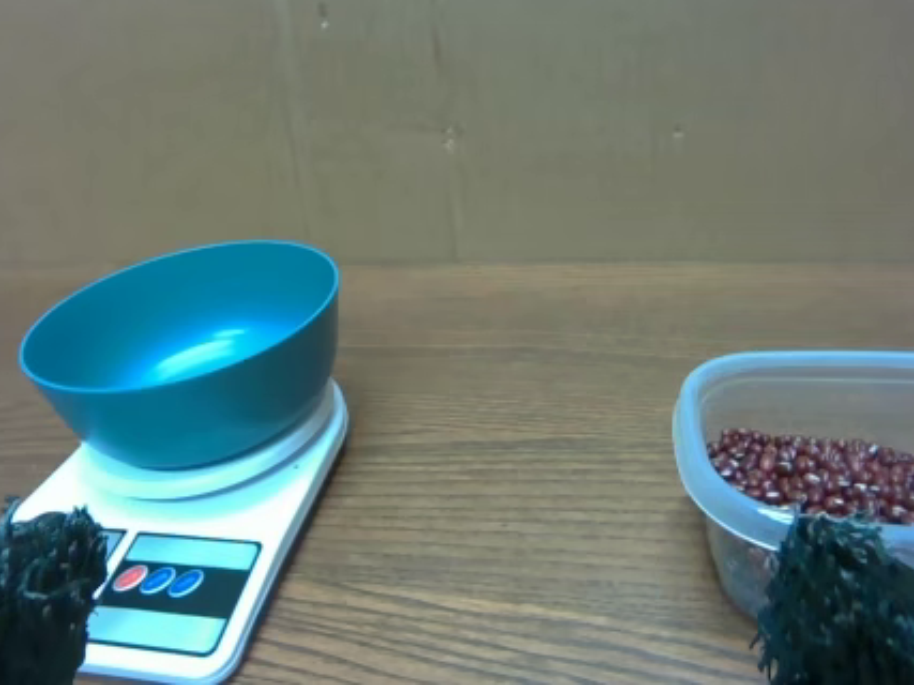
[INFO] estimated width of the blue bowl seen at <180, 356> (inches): 5.4
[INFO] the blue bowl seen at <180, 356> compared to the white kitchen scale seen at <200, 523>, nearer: white kitchen scale
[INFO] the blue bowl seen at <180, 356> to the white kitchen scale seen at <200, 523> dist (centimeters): 13.4
